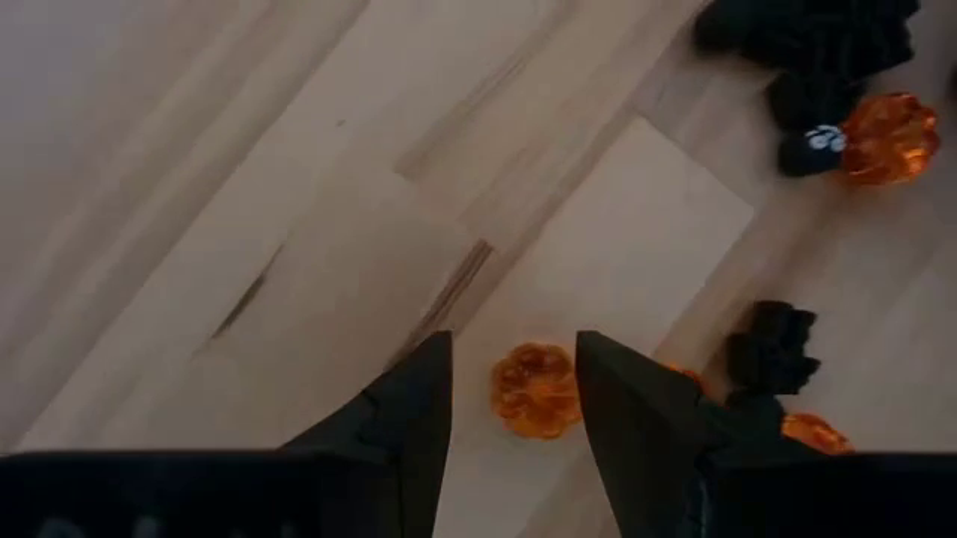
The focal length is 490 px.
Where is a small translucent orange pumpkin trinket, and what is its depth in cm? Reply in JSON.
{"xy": [536, 404], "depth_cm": 11.9}
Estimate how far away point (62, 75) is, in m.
0.120
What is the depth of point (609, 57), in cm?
12.8
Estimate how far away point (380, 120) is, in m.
0.124
